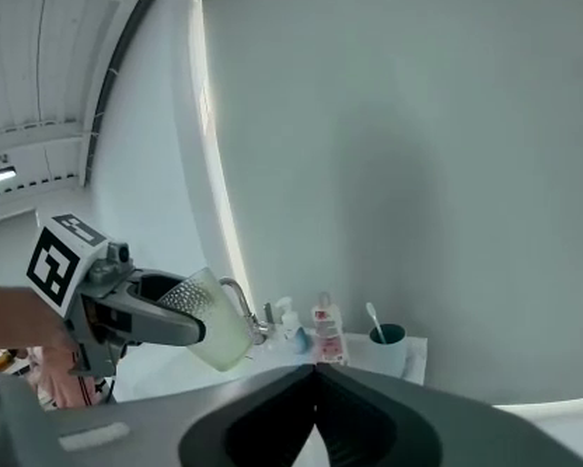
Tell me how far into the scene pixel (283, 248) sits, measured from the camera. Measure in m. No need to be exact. Approx. 0.79 m
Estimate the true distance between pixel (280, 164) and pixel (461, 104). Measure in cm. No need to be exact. Approx. 56 cm
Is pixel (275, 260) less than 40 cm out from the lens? Nope
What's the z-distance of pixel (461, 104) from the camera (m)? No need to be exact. Approx. 0.37 m
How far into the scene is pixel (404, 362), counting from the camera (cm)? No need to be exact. Approx. 37 cm
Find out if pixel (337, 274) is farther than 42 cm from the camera Yep
